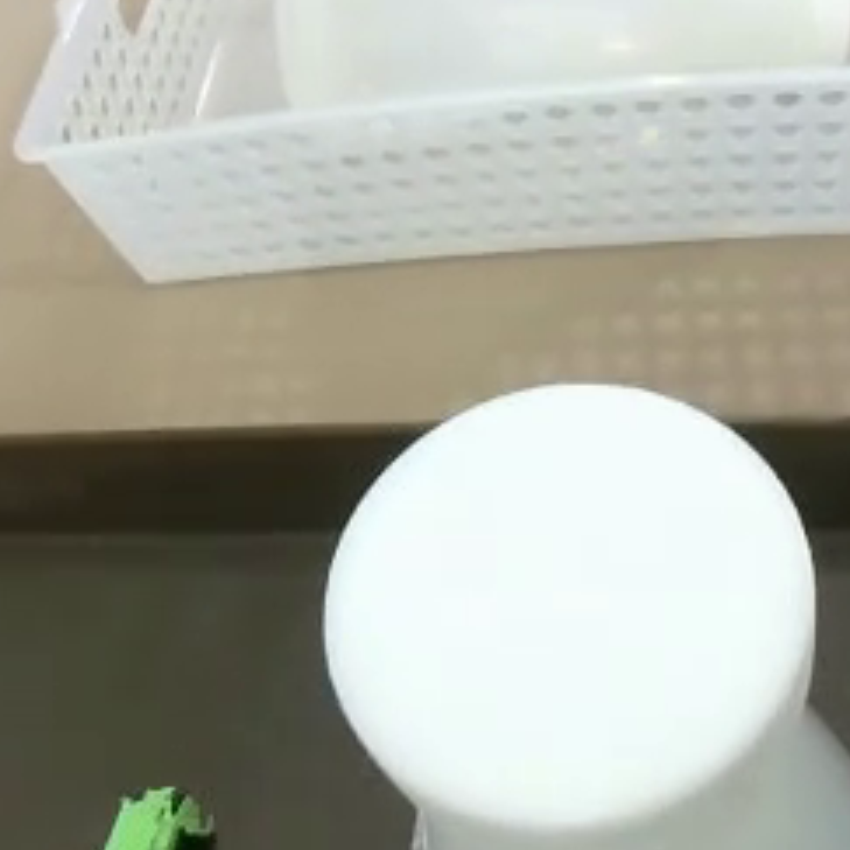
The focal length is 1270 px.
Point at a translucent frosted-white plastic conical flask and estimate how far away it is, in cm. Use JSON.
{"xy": [571, 585], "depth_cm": 12.6}
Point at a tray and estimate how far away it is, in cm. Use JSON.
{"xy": [5, 634], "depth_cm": 33.7}
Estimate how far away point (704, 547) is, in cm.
12.7
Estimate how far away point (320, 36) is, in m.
0.34
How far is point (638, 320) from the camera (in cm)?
36.2
